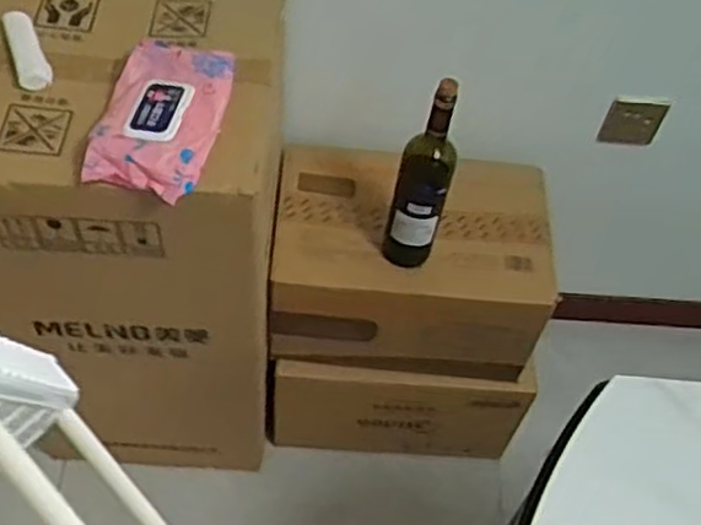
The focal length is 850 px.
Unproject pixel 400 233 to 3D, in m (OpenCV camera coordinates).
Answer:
(0.072, -0.041, 1.224)

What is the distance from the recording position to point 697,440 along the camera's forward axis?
3.032 ft

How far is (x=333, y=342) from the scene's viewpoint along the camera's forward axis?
1.37 meters

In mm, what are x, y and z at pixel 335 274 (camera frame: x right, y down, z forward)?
(-22, 17, 1272)

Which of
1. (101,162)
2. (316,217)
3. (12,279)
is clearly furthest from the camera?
(316,217)

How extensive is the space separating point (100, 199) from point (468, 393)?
0.76 meters

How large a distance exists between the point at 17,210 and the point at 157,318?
290 millimetres

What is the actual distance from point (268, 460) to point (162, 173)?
3.064ft

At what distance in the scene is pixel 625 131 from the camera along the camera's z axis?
1433 millimetres

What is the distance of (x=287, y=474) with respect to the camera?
167.9 centimetres

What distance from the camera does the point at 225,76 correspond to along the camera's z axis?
1.00 m

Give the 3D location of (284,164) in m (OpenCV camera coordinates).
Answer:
(-0.106, -0.156, 1.353)

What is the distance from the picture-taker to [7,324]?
3.862 feet

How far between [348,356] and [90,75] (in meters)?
0.61

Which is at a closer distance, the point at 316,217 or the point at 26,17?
the point at 26,17

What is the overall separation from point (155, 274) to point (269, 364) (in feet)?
1.09

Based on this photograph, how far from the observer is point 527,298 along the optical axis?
1250mm

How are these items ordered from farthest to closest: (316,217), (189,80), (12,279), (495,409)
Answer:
(495,409), (316,217), (12,279), (189,80)

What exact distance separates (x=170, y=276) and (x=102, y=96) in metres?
0.26

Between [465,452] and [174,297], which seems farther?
[465,452]

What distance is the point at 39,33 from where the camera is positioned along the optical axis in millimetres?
1076

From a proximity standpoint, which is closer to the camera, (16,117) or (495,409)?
(16,117)

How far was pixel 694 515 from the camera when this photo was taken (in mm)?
901
